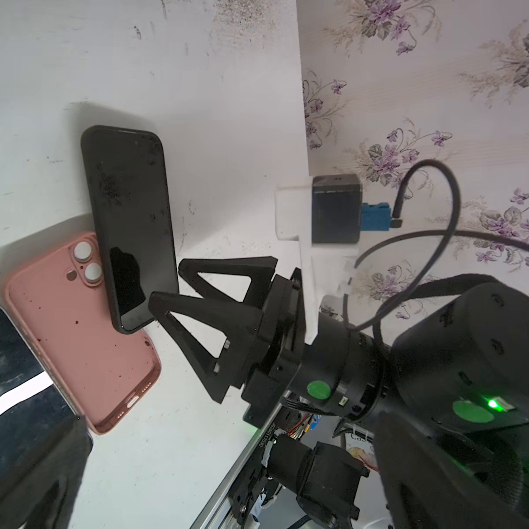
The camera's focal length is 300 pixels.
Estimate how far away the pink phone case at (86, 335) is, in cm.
25.3
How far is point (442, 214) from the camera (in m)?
0.504
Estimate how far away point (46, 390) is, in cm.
21.4
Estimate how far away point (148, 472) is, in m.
0.304
